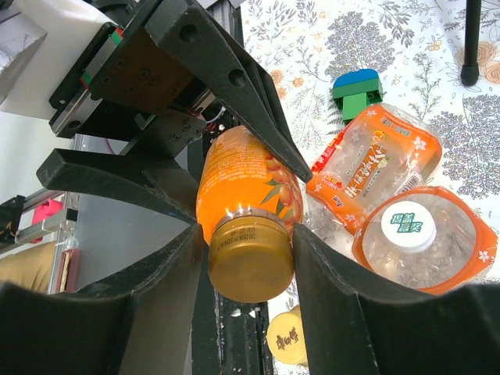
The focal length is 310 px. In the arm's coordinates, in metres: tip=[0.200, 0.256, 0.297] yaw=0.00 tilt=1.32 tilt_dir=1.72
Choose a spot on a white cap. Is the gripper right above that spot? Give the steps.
White cap: pixel (408, 226)
Spot straight below the gripper: (247, 230)
Error right in the image ~ 0.067 m
Error up in the image ~ 0.012 m
Image right, in the arm's axes = (cos(yaw), sin(yaw)) = (cos(0.00), sin(0.00)) = (1.000, 0.000)
Image up, in the arm's axes = (-sin(yaw), cos(yaw)) = (0.000, 1.000)
Move = error right * image right + error up * image up = 0.067 * (1.000, 0.000) + 0.012 * (0.000, 1.000) = (0.067, 0.012) m
Goal = tip + move = (0.200, 0.256) + (0.067, 0.012) = (0.267, 0.268) m
Length of the move = sqrt(0.067**2 + 0.012**2) = 0.068 m
Lined up (within 0.02 m)? 0.068 >= 0.02, so no
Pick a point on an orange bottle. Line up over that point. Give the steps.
Orange bottle: pixel (248, 202)
Spot straight below the gripper: (247, 230)
Error right in the image ~ 0.002 m
Error up in the image ~ 0.013 m
Image right, in the arm's axes = (cos(yaw), sin(yaw)) = (cos(0.00), sin(0.00)) = (1.000, 0.000)
Image up, in the arm's axes = (-sin(yaw), cos(yaw)) = (0.000, 1.000)
Move = error right * image right + error up * image up = 0.002 * (1.000, 0.000) + 0.013 * (0.000, 1.000) = (0.002, 0.013) m
Goal = tip + move = (0.200, 0.256) + (0.002, 0.013) = (0.202, 0.269) m
Length of the move = sqrt(0.002**2 + 0.013**2) = 0.013 m
Lined up before the move (within 0.02 m)? 0.013 < 0.02, so yes
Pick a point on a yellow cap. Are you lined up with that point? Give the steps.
Yellow cap: pixel (251, 269)
Spot straight below the gripper: (247, 230)
Error right in the image ~ 0.005 m
Error up in the image ~ -0.020 m
Image right, in the arm's axes = (cos(yaw), sin(yaw)) = (cos(0.00), sin(0.00)) = (1.000, 0.000)
Image up, in the arm's axes = (-sin(yaw), cos(yaw)) = (0.000, 1.000)
Move = error right * image right + error up * image up = 0.005 * (1.000, 0.000) + (-0.020) * (0.000, 1.000) = (0.005, -0.020) m
Goal = tip + move = (0.200, 0.256) + (0.005, -0.020) = (0.205, 0.236) m
Length of the move = sqrt(0.005**2 + (-0.020)**2) = 0.021 m
Lined up (within 0.02 m)? 0.021 >= 0.02, so no
